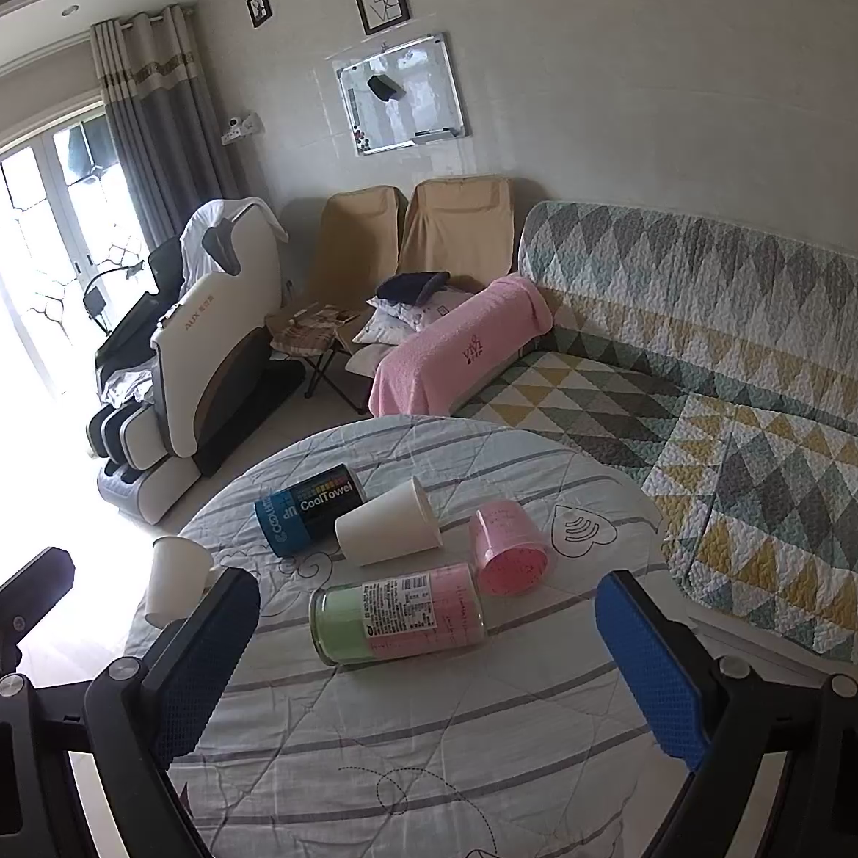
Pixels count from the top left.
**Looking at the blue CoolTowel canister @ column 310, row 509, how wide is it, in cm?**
roughly 6.5 centimetres

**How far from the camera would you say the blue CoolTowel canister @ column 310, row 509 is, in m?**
0.440 metres.

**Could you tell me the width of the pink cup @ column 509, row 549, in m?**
Something like 0.058 metres.

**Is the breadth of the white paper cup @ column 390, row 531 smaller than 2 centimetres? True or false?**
false

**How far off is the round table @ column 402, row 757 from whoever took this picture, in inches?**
I'd say 11.1 inches.

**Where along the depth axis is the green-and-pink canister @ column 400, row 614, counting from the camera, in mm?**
The camera is 320 millimetres from the green-and-pink canister @ column 400, row 614.

